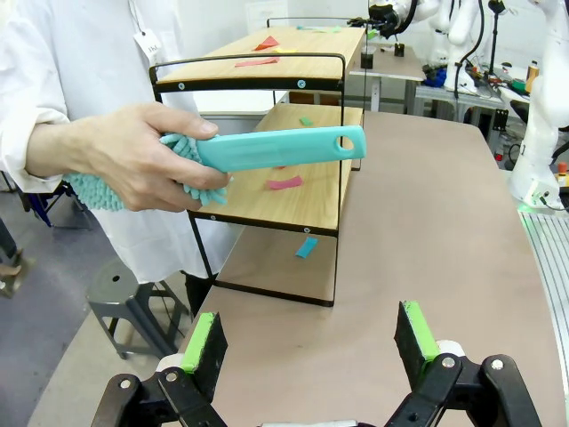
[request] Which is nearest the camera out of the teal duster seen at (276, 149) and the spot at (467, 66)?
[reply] I'd say the teal duster seen at (276, 149).
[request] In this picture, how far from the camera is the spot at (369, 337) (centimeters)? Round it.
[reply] 44cm or so.
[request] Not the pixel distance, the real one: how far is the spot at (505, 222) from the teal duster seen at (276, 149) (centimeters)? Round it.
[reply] It's about 60cm.
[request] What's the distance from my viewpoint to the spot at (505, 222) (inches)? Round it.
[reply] It's about 24in away.
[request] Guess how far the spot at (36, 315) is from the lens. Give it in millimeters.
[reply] Its depth is about 1415mm.
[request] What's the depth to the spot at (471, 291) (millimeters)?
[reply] The spot at (471, 291) sits about 479mm away.
